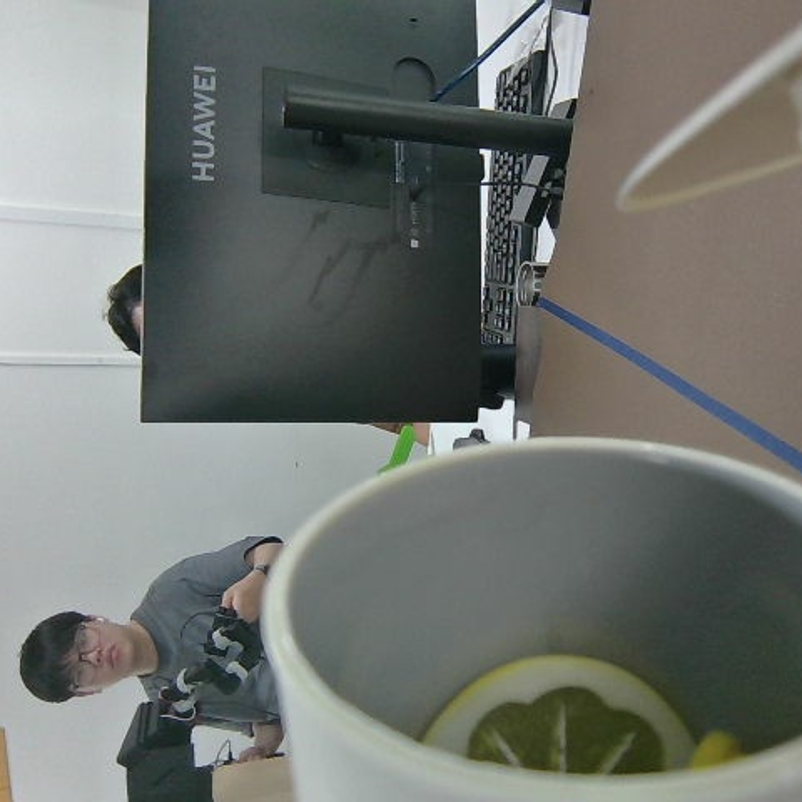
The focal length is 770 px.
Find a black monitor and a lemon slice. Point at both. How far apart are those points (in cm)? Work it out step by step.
Black monitor: at (311, 276), depth ≈ 72.5 cm
Lemon slice: at (570, 714), depth ≈ 13.5 cm
Gap across the image ≈ 25.9 cm
Depth gap = 72.5 - 13.5 = 59.0 cm
Total distance = √(gap across the image² + depth gap²) = √(25.9² + 59.0²) = 64.4 cm
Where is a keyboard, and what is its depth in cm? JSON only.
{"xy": [518, 84], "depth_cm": 101.1}
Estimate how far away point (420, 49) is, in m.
0.791
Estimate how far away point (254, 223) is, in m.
0.707
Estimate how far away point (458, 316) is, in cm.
78.7
